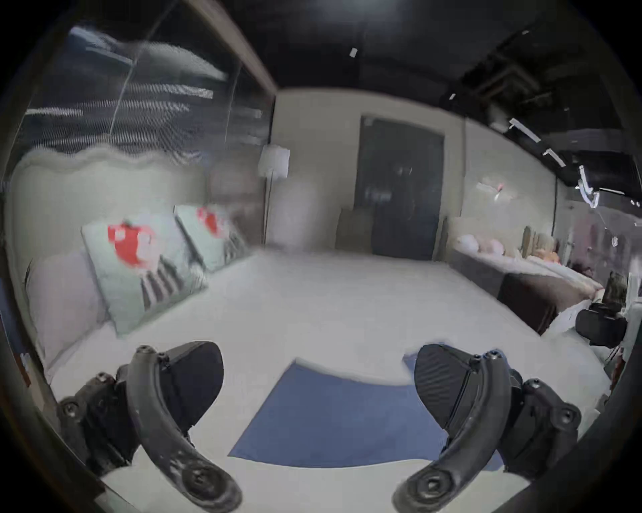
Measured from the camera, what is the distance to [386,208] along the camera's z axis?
2747 millimetres

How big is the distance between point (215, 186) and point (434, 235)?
315.8 cm

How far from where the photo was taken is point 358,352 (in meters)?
0.440

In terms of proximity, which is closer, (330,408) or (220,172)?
(330,408)

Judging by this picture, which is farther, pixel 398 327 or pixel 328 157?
pixel 328 157

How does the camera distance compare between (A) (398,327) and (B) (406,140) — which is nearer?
(A) (398,327)

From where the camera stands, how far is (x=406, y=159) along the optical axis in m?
2.508

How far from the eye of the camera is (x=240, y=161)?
1894 millimetres

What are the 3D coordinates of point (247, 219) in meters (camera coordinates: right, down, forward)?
(-0.939, -0.465, 2.273)

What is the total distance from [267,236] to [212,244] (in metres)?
2.066

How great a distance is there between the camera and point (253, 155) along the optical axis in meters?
2.184

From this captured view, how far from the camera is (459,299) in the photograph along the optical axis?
74.0 centimetres

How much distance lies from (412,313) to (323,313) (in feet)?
1.092

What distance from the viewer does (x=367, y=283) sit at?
34.73 inches

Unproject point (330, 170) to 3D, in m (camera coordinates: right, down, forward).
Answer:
(0.125, -1.268, 2.639)

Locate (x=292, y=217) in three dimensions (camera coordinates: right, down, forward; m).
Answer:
(-0.449, -0.589, 2.816)

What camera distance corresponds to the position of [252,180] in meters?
2.283

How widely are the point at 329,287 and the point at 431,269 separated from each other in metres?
0.817

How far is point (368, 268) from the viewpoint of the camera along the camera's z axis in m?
1.113

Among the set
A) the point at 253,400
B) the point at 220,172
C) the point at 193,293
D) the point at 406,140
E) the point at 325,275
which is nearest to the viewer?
the point at 253,400

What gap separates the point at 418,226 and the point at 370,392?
295.9cm

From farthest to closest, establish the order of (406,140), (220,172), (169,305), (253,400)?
(406,140), (220,172), (169,305), (253,400)

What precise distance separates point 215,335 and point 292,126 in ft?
9.930
